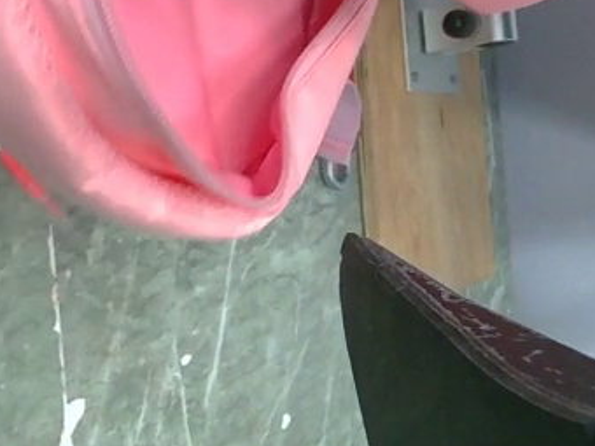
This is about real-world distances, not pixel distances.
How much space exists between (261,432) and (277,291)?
0.283ft

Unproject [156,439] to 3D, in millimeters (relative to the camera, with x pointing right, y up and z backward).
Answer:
(-74, -113, -396)

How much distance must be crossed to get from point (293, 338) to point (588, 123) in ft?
1.494

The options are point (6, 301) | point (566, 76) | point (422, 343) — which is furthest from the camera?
point (566, 76)

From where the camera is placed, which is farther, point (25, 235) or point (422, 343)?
point (25, 235)

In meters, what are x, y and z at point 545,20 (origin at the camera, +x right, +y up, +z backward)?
(0.250, 0.210, -0.810)

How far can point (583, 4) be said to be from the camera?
2.586ft

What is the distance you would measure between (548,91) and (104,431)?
62.2 centimetres

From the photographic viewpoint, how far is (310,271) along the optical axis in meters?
0.520

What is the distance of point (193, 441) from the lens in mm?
420

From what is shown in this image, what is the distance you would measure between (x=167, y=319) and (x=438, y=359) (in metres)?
0.319

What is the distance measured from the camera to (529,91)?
83.1 cm

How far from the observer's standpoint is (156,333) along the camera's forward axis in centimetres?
39.6

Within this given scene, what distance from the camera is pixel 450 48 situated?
2.033 feet

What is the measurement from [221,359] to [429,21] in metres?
0.336

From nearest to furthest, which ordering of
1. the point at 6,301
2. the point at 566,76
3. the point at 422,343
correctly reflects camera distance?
the point at 422,343, the point at 6,301, the point at 566,76

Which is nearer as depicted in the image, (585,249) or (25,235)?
(25,235)

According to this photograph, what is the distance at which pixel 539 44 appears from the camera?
0.817m

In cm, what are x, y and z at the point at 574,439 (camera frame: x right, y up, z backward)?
(2.2, -1.8, -6.8)

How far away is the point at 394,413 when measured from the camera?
0.384 feet

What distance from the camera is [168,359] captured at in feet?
1.324

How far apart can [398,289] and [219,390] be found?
0.340 m
